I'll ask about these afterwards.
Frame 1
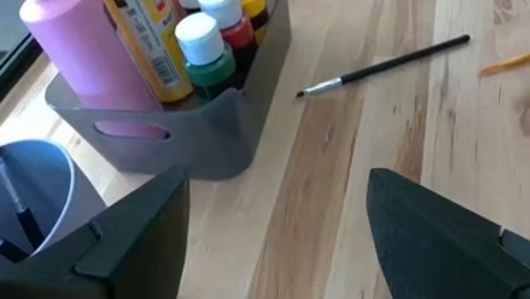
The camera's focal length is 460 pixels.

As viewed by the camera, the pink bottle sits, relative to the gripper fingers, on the left.
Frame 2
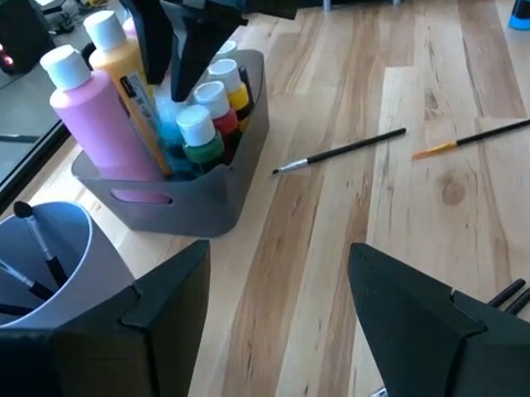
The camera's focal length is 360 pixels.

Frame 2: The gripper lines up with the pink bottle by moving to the left.
